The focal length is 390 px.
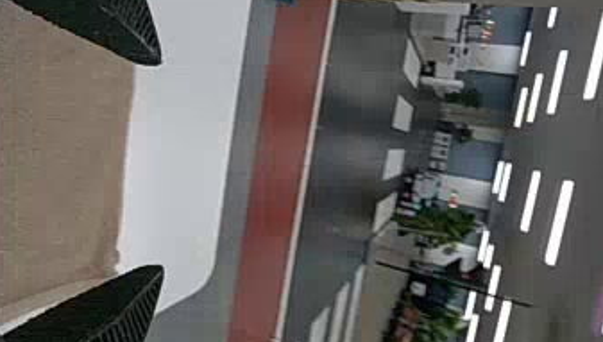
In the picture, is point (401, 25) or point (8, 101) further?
point (401, 25)

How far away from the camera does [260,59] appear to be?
2369mm

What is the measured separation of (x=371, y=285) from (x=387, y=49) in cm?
443.8

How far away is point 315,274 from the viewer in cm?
420.4

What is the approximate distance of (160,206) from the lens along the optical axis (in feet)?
1.58

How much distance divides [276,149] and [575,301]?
4.09 m

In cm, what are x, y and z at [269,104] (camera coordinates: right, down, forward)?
(-21.2, -44.2, 259.7)

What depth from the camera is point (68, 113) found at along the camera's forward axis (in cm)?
35.2

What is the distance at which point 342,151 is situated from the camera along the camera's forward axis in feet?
13.85

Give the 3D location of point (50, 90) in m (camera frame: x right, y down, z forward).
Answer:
(-0.212, -0.068, 0.334)

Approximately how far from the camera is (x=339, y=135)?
3984 millimetres

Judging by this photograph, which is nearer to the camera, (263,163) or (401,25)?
(263,163)

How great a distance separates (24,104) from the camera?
317mm

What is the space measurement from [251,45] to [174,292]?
191.7 cm

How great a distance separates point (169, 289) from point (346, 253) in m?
4.88

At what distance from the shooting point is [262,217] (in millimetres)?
2843

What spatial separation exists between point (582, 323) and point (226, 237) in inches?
158.00

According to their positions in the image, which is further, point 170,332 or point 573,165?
point 573,165

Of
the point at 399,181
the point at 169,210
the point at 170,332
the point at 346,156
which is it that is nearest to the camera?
the point at 169,210

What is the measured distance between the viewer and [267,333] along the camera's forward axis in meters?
3.30

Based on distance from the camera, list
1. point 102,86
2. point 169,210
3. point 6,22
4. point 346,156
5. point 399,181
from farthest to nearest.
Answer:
point 399,181 > point 346,156 > point 169,210 > point 102,86 > point 6,22

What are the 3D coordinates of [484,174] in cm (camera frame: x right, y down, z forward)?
(622.8, 12.3, 1297.0)

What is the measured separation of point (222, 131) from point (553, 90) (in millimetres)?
8843
